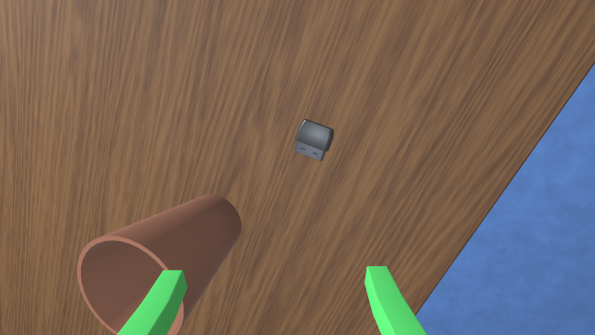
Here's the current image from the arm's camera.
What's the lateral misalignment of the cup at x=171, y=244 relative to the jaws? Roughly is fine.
Best guess: 7 cm to the left.
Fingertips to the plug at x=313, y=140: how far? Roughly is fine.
Distance is 12 cm.
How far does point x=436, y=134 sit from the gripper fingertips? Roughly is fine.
Estimated at 16 cm.
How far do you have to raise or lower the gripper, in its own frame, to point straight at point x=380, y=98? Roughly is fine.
Shift 5 cm up to line up.
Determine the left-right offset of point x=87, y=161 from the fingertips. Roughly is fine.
That's 21 cm to the left.
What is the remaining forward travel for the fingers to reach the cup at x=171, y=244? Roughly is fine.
The cup at x=171, y=244 is 5 cm ahead.
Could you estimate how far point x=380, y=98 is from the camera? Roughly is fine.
22 cm from the camera.
